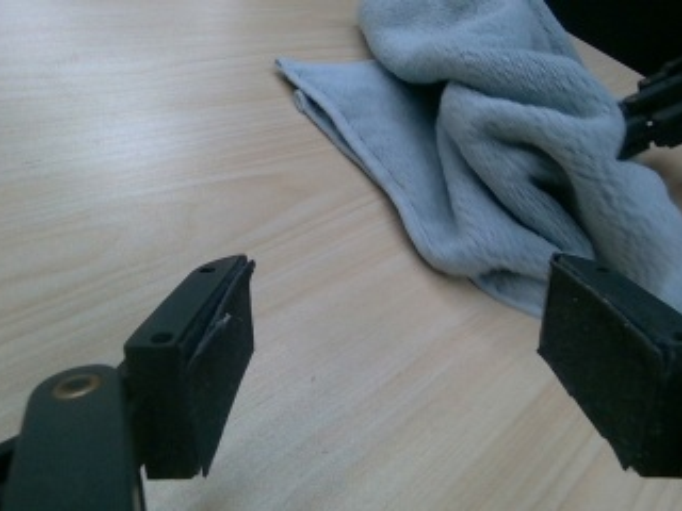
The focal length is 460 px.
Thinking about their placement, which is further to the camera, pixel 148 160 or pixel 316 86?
pixel 316 86

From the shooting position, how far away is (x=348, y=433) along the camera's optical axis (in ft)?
0.51

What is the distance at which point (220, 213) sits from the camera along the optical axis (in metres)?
0.21

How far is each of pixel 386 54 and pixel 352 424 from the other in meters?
0.24

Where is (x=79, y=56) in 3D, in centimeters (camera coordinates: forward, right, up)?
(25.9, -14.5, 11.1)

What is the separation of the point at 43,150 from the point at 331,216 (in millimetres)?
130

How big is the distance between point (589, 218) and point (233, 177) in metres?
0.17

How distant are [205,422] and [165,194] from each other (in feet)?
0.50

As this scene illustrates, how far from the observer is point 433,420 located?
0.17 metres

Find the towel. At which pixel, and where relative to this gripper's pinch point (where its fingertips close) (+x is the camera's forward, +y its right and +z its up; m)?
[497, 150], offset (0.102, 0.061, 0.057)

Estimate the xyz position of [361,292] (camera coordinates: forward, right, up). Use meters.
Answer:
(0.199, 0.009, -0.016)

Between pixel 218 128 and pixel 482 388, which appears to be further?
pixel 218 128

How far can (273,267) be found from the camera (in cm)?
19.5

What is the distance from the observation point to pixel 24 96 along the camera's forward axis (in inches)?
8.85

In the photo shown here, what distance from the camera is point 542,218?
0.702 ft

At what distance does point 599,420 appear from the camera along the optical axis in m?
0.08

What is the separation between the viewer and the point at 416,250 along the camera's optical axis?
8.88 inches

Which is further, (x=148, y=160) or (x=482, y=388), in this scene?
(x=148, y=160)
